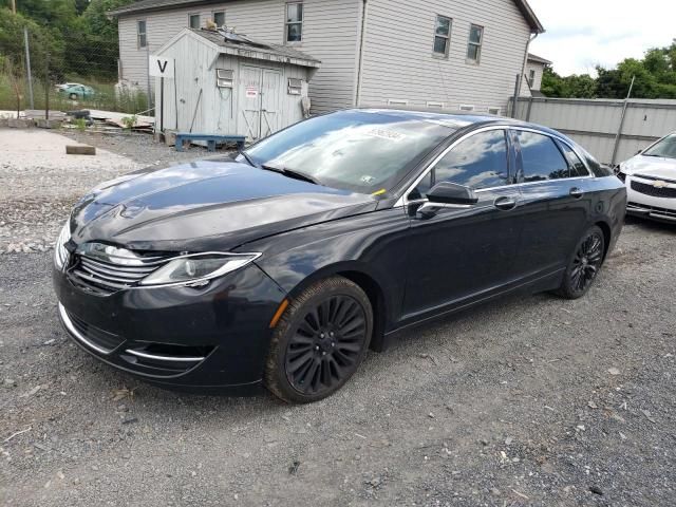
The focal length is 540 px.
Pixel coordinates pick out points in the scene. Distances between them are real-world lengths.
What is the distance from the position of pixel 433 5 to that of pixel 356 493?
61.2 feet

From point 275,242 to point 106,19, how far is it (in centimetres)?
5563

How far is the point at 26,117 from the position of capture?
15633mm

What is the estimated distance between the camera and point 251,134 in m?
14.8

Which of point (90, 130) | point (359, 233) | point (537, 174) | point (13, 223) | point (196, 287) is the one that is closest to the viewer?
point (196, 287)

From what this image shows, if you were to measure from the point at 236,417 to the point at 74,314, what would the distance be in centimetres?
101

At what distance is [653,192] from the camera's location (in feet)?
27.7

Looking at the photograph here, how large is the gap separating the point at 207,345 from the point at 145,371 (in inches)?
13.6

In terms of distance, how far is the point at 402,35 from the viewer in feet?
57.2

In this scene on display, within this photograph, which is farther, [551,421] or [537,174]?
[537,174]

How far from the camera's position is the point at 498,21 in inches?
821

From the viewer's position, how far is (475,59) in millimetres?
20594

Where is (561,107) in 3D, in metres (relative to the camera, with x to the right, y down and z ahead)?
(7.93, -5.19, 19.00)

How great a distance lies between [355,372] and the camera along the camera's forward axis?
11.1 feet

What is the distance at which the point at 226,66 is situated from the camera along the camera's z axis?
13.8 meters

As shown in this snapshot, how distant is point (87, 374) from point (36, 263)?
7.22ft

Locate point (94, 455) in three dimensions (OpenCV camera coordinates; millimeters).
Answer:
(-1140, 947, 2506)

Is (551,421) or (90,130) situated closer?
(551,421)

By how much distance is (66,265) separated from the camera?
2.83 meters

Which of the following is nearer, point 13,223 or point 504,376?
point 504,376

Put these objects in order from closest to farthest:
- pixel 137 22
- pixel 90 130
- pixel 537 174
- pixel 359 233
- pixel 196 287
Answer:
pixel 196 287 → pixel 359 233 → pixel 537 174 → pixel 90 130 → pixel 137 22

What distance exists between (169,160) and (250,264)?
31.5ft

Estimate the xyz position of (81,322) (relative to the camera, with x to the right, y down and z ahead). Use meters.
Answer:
(-1.34, 0.36, 2.81)
